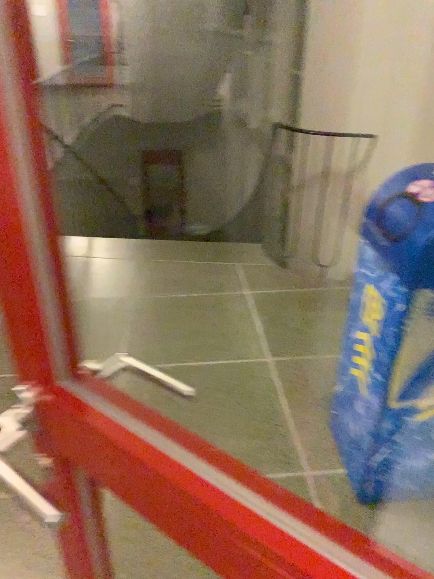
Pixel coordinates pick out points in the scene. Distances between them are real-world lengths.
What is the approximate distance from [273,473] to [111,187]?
3.54m

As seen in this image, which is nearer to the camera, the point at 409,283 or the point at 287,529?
the point at 287,529

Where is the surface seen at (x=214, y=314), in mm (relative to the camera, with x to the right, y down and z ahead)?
(-8, 179, 2758)

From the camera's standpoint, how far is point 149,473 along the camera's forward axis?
43cm

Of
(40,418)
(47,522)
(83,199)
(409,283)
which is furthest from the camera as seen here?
(83,199)

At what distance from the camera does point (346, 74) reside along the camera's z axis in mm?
3291

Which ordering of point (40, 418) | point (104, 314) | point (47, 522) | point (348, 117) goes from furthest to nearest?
point (348, 117) → point (104, 314) → point (47, 522) → point (40, 418)

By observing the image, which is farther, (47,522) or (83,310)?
(83,310)

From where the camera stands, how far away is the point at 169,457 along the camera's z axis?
47cm

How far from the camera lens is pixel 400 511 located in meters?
1.65

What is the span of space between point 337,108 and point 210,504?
352 cm

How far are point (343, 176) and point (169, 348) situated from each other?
5.79ft

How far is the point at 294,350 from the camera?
2471 millimetres

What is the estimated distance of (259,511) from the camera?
41 centimetres

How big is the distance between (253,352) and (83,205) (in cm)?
263

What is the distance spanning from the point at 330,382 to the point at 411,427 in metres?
0.73

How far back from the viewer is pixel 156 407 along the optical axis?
82.7 inches

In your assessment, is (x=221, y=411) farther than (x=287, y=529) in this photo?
Yes

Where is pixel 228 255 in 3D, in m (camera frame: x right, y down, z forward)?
(0.09, -0.20, 3.47)

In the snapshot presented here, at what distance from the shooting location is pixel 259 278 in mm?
3139

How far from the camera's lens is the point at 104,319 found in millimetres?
2688

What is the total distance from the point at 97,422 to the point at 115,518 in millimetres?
1327

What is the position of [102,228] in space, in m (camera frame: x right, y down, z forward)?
(-1.05, -0.50, 4.42)
